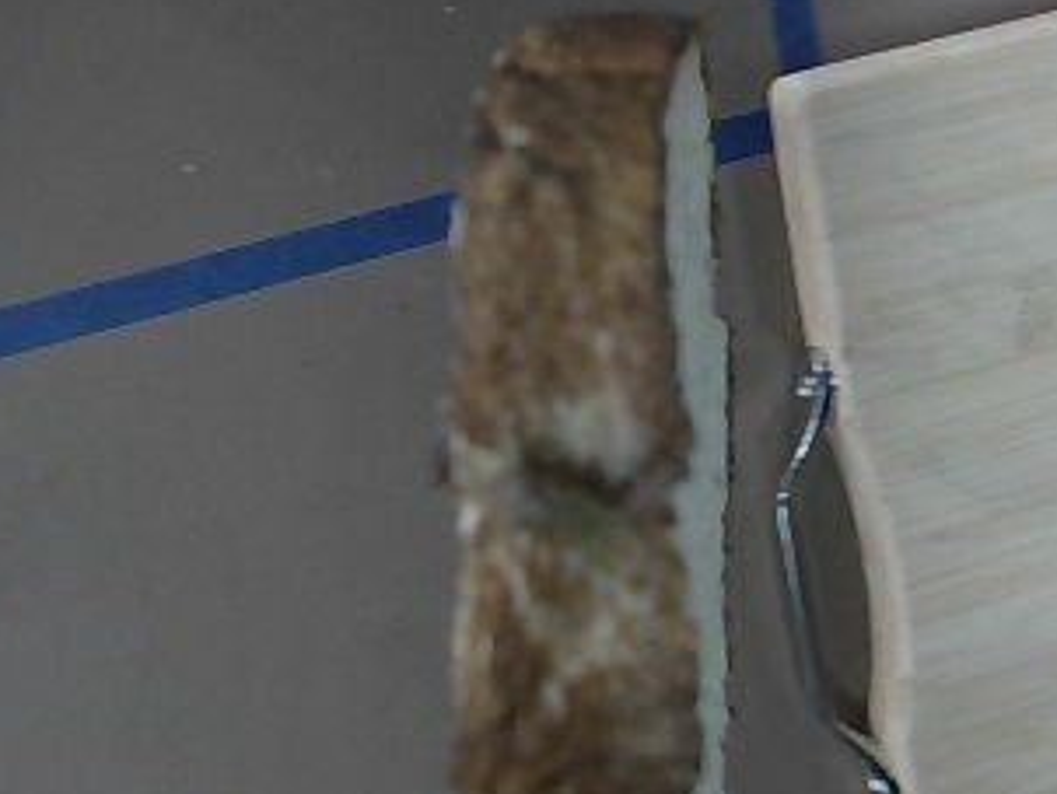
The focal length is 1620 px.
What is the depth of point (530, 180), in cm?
11.6
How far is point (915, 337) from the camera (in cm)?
36.2
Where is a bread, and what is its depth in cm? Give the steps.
Position in the image: (589, 386)
Edge pixels: (463, 585), (715, 585)
Size in the image = 715 - 463 = 252 px
Real size ≈ 1.8 cm
Depth = focal length * real size / size in the image = 1620 * 1.8 / 252 = 11.6 cm
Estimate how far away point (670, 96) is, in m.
0.122
